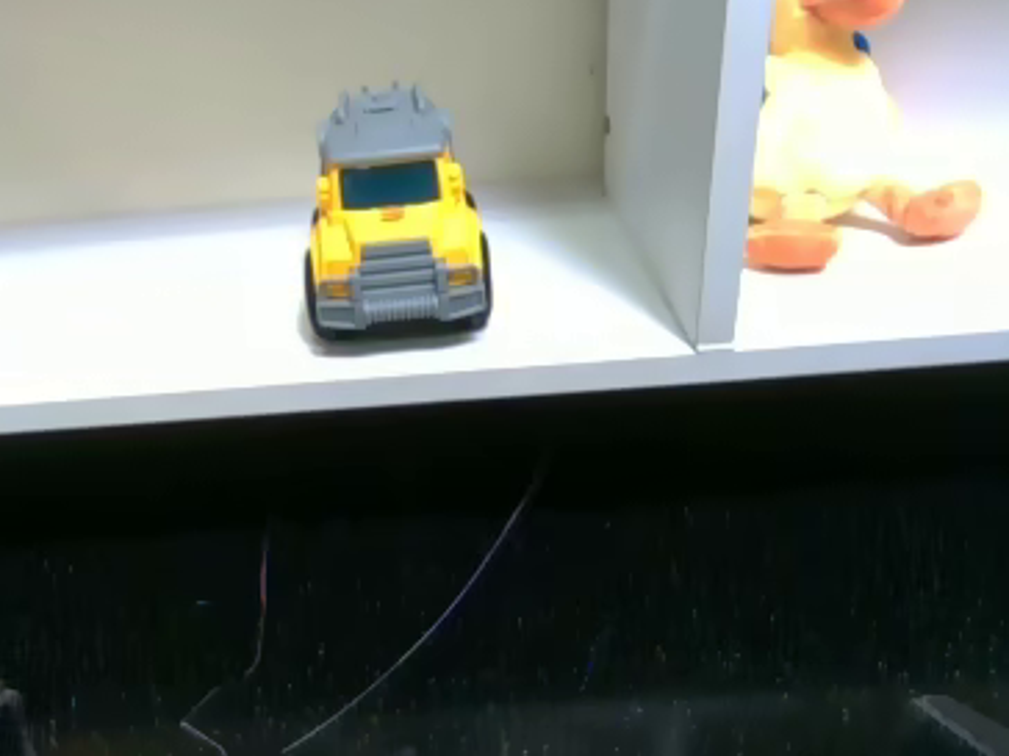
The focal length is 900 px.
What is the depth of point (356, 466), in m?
0.428
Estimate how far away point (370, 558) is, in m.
0.370
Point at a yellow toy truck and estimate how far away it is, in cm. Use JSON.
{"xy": [400, 247], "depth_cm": 26.6}
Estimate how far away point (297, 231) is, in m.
0.420
